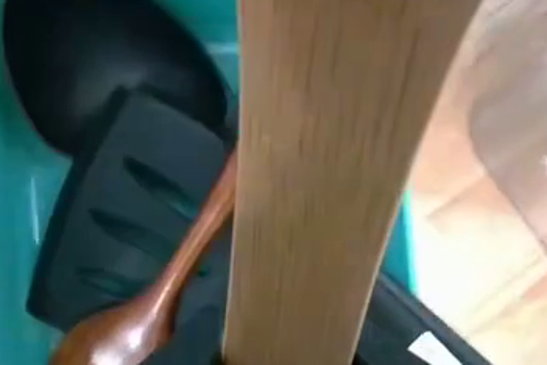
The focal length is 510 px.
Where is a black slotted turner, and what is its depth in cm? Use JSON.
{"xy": [122, 222], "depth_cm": 22.5}
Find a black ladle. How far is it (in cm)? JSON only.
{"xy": [108, 67], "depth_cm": 21.3}
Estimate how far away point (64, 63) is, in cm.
20.8
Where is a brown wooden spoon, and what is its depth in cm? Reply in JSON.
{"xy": [137, 317], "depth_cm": 22.1}
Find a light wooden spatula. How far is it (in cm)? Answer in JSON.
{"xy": [324, 169], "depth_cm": 6.2}
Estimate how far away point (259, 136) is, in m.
0.06
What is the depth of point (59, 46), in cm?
20.4
